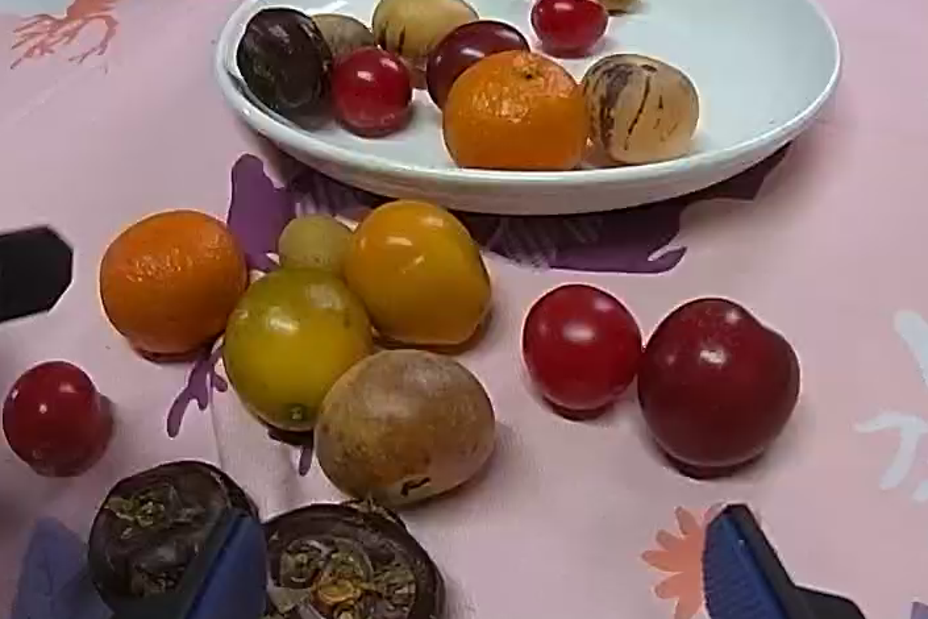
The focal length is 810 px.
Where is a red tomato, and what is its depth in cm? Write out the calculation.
Pixel: (577, 331)
Edge pixels: (543, 297), (618, 397)
Apparent size = sqrt((618 - 543)^2 + (397 - 297)^2) = 125 px
Physical size ≈ 3.2 cm
Distance from the camera = focal length * physical size / apparent size = 810 * 3.2 / 125 = 20.7 cm
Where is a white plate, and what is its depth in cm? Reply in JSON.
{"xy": [760, 58], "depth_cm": 32.8}
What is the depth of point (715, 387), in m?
0.184
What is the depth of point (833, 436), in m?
0.202
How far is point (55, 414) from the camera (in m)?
0.194
